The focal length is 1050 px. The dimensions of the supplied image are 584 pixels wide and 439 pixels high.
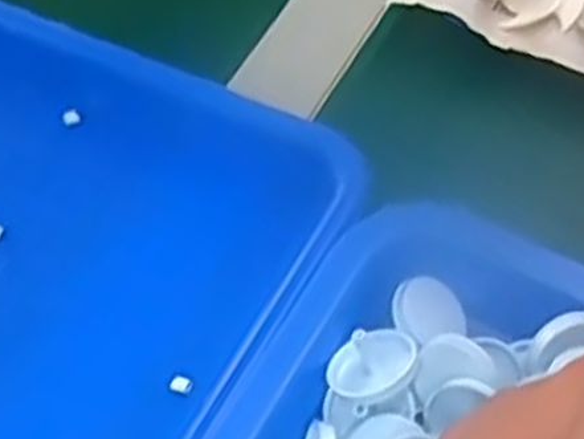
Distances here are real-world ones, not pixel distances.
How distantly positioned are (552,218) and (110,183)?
6.88 inches

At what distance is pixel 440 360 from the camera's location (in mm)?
349

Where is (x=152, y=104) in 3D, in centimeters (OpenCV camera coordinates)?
(-5.4, -4.6, 42.5)

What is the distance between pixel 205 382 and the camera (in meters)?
0.376

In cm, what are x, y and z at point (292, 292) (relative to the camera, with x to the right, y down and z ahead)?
(0.1, 2.6, 37.8)

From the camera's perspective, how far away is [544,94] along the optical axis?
0.411m

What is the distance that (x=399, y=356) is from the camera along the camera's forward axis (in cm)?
35.4

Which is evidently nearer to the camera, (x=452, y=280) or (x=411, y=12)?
(x=452, y=280)

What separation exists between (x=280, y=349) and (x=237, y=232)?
0.166ft

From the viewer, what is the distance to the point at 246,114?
16.24 inches

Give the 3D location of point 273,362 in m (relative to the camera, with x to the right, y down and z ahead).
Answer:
(-0.006, 0.050, 0.370)

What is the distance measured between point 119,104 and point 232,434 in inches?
5.72

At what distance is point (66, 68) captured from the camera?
0.440 metres

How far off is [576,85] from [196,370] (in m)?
0.182

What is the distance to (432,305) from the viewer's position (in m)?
0.372

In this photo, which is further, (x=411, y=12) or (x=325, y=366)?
(x=411, y=12)

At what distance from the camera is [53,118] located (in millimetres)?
439

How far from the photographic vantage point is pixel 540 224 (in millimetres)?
412

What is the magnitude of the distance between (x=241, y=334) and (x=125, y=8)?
1174 millimetres

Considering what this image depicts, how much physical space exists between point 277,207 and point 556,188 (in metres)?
0.113
